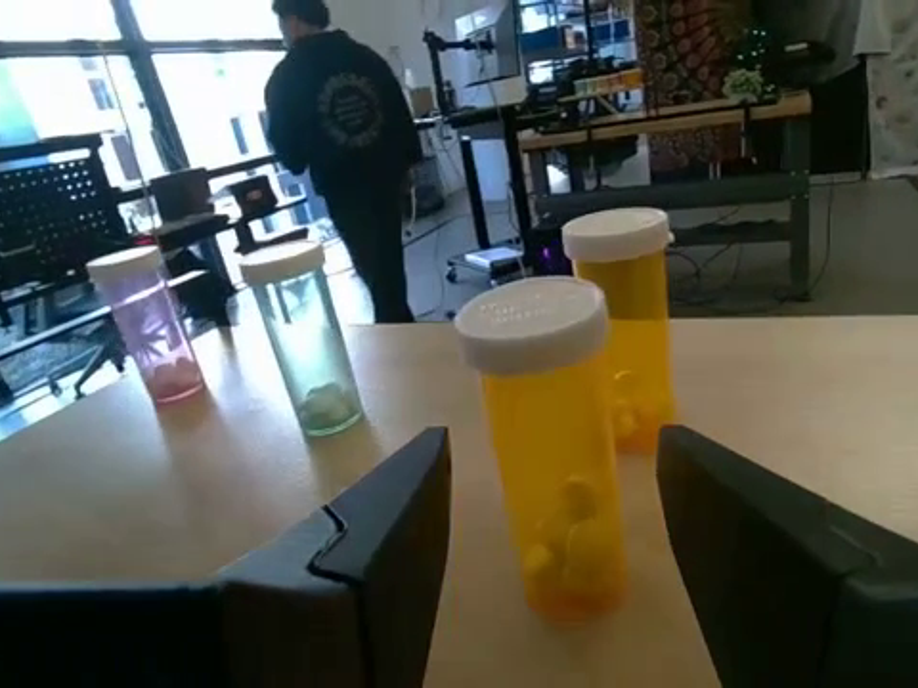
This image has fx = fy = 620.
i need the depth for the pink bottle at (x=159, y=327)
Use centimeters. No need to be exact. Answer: 25 cm
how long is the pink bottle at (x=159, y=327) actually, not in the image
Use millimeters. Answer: 66 mm
